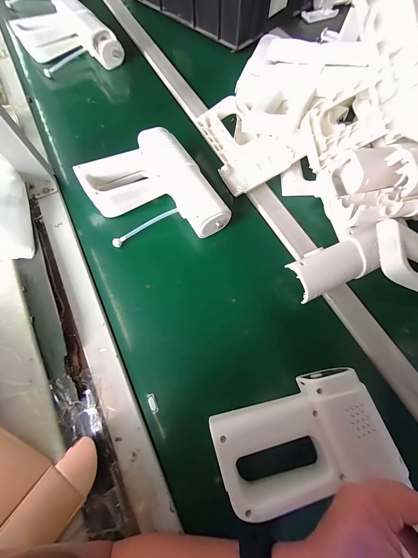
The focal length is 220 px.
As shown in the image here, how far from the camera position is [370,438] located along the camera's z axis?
219mm

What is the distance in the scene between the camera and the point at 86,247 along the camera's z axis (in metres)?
0.358

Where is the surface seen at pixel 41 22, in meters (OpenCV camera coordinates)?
(-0.393, -0.600, 0.509)

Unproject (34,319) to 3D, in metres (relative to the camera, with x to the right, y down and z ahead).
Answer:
(-0.251, 0.058, 0.313)

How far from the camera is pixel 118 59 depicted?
1.730 ft

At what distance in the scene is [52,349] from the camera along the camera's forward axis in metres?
0.293

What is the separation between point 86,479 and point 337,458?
26.8cm

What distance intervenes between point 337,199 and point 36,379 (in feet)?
1.576

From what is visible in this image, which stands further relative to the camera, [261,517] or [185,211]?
[185,211]

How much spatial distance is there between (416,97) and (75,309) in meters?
0.594

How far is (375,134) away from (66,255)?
1.707ft

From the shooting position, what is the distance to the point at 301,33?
651 millimetres

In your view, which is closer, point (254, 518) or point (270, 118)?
point (254, 518)

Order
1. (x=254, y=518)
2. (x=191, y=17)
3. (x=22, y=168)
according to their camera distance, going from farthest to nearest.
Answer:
1. (x=191, y=17)
2. (x=22, y=168)
3. (x=254, y=518)

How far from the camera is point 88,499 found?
0.242 meters

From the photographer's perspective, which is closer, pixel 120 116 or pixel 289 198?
pixel 289 198

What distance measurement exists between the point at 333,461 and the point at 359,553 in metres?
0.069

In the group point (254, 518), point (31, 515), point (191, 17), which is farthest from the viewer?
point (191, 17)

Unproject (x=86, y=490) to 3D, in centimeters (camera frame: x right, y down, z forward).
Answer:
(-13.2, 23.0, 23.6)

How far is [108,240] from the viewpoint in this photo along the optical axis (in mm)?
368

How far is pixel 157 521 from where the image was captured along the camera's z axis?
234 mm

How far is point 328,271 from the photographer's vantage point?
0.318 metres

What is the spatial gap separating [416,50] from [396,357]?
0.437 metres
